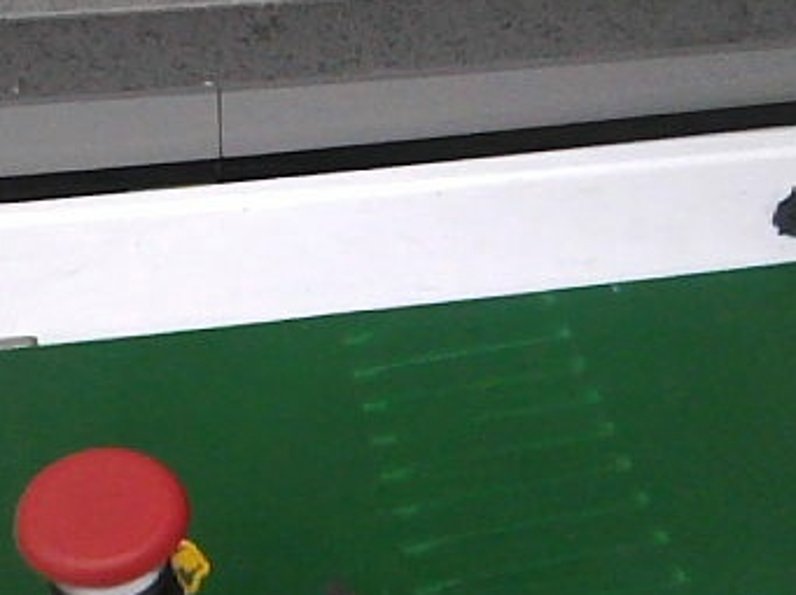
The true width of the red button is 0.039m.
